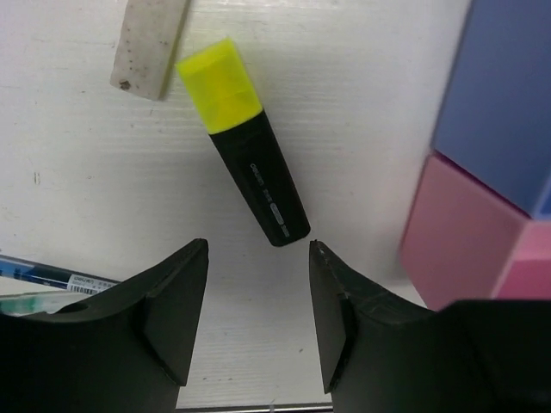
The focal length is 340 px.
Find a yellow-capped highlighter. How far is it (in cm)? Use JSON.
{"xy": [246, 146], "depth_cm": 15.2}
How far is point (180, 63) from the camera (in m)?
0.14
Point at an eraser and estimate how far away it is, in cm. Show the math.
Location: (151, 43)
Edge pixels: (120, 38), (176, 51)
Size in pixels = √((176 − 120)² + (51 − 38)²) = 57 px
Actual size ≈ 2.2 cm
Depth = focal length × actual size / size in pixels = 340 × 2.2 / 57 = 13.1 cm
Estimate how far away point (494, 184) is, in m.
0.13
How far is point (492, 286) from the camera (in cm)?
12.9
